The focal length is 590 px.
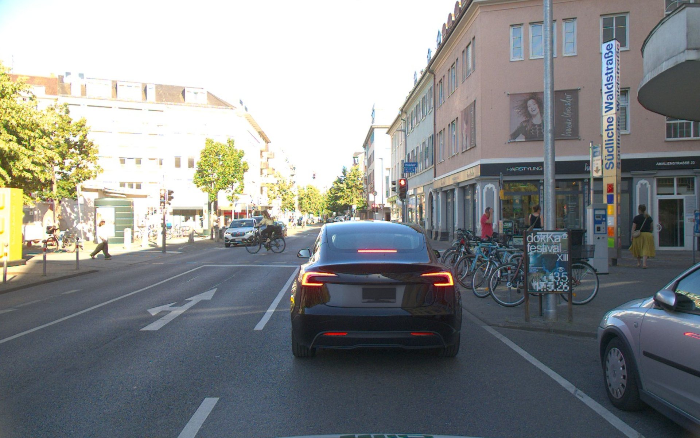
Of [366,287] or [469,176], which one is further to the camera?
[469,176]

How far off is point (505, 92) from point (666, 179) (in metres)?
8.07

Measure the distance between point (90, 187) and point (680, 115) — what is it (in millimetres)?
38128

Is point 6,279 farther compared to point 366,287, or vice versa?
point 6,279

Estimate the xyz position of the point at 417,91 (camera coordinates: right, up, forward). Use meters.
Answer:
(4.85, 9.16, 45.82)

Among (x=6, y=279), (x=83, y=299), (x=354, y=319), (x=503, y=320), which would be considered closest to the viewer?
(x=354, y=319)

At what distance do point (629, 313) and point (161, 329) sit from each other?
19.1 feet

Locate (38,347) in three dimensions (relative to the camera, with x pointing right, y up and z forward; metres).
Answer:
(-3.85, -1.53, 7.16)

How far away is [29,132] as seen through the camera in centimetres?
2101

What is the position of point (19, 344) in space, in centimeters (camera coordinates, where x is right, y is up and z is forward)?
(-421, -154, 737)

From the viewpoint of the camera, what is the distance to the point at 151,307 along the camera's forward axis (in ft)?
33.5

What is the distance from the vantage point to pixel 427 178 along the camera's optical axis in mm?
43325

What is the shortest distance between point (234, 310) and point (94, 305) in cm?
292

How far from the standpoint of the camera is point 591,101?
25.9 meters

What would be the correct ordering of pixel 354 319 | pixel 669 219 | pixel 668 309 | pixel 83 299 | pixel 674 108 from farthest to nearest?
pixel 669 219 > pixel 674 108 > pixel 83 299 > pixel 354 319 > pixel 668 309

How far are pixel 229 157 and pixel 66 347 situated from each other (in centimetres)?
3853

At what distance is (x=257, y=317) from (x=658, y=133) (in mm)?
22041

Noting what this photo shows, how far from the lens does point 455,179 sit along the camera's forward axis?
33.0 m

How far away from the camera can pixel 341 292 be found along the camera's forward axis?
5.64 metres

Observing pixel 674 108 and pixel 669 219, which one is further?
pixel 669 219

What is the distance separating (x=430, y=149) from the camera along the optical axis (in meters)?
42.2

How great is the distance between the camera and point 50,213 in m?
34.2

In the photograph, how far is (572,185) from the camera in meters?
30.6
